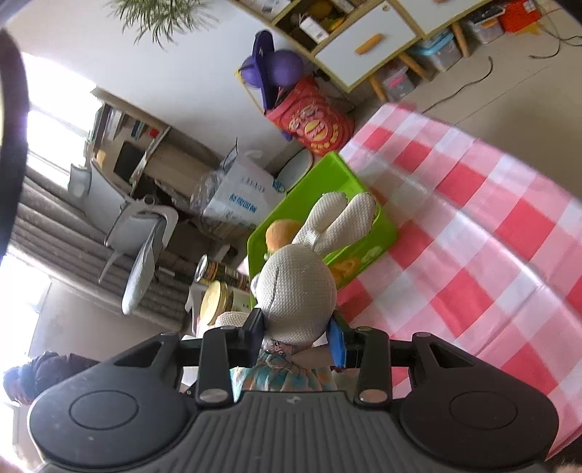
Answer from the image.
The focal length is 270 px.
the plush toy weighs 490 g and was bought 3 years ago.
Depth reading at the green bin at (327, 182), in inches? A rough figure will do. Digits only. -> 19
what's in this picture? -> a gripper is at a plush toy with long ears, over a table with a checked cloth and a green bin in a cluttered room.
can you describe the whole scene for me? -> the view is tilted, with a dark gripper at the bottom and a pale long-eared plush toy right in front of it. behind the toy are a green bin and a red and white checked tablecloth. further back there's a chair, window blinds, a white cabinet and assorted clutter.
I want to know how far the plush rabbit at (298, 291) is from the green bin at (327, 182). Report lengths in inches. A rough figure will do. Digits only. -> 16
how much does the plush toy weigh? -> 490 g
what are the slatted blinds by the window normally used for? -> they're for blocking or controlling the light coming in.
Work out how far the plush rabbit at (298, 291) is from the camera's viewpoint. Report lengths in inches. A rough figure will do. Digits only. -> 5
